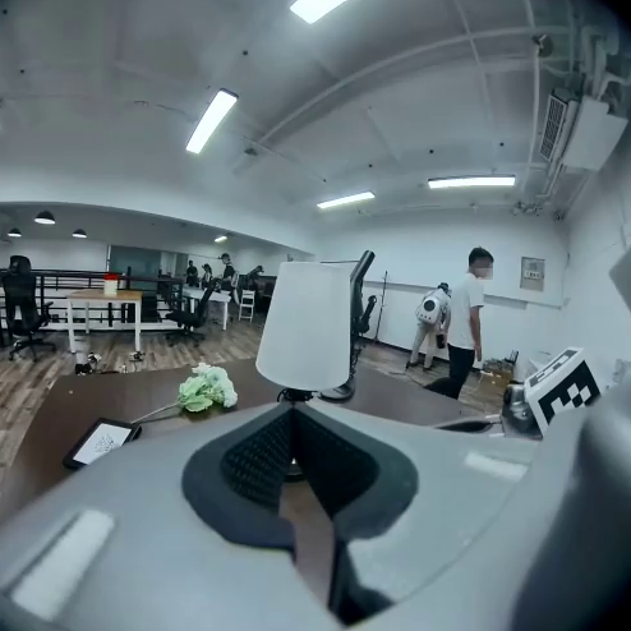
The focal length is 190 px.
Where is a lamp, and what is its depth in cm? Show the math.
Location: (307, 322)
Opposite edges: (301, 389), (310, 261)
Size in pixels = √((310 − 301)² + (389 − 261)²) = 128 px
True size ≈ 17.1 cm
Distance = focal length × true size ÷ size in pixels = 190 × 17.1 ÷ 128 = 25.4 cm
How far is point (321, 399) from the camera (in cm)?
56.5
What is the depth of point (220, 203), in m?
3.557
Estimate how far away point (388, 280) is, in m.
3.784
